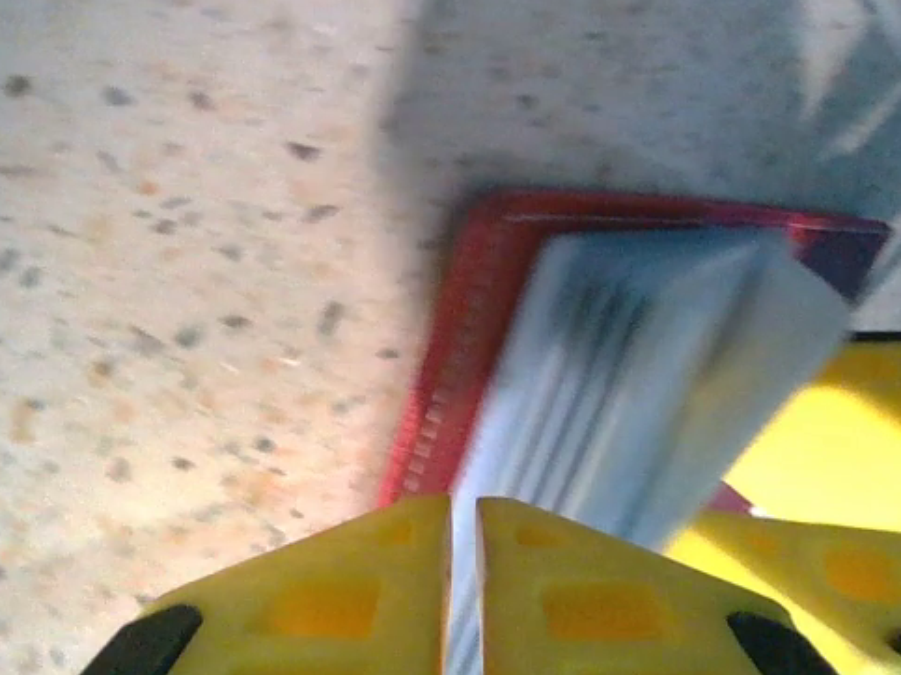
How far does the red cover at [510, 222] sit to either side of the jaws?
0.006 m right
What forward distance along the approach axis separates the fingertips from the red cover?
0.019 m
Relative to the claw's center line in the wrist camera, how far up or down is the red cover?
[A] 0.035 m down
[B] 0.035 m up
B
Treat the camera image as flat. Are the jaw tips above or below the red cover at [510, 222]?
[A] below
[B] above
A
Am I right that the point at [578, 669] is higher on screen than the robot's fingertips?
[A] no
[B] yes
A
